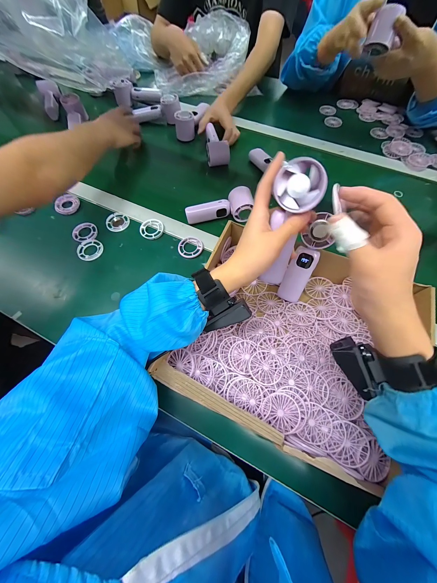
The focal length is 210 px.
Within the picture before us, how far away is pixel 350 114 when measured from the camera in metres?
0.68

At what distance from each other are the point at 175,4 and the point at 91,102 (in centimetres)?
50.2

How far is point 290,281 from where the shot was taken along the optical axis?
38.5 centimetres

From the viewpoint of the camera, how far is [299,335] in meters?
0.36

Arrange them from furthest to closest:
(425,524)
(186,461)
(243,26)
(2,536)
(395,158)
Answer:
(243,26) > (395,158) > (186,461) > (425,524) > (2,536)

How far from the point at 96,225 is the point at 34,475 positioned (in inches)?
18.52

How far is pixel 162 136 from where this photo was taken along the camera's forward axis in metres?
0.72

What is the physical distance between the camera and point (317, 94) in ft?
2.43

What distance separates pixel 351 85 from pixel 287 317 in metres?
0.82

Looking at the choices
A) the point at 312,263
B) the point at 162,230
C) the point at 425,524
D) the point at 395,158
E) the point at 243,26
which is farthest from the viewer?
the point at 243,26

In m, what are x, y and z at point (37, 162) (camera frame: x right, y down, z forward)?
(-0.296, -0.211, 0.347)

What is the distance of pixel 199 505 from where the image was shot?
0.745 feet

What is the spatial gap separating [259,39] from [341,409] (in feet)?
3.34

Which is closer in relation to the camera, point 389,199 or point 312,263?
point 389,199

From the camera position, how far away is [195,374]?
0.31m

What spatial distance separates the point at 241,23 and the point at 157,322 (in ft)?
3.36

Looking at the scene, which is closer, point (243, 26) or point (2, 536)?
point (2, 536)

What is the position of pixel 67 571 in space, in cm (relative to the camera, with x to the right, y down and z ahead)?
(-9.0, 16.6, 12.6)

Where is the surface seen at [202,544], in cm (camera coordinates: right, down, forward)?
(-1.2, 19.0, 15.9)

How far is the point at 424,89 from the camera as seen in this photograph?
52.8 centimetres

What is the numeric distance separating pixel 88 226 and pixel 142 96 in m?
0.57

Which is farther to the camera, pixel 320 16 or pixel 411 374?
pixel 320 16

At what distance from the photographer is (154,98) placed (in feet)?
2.44
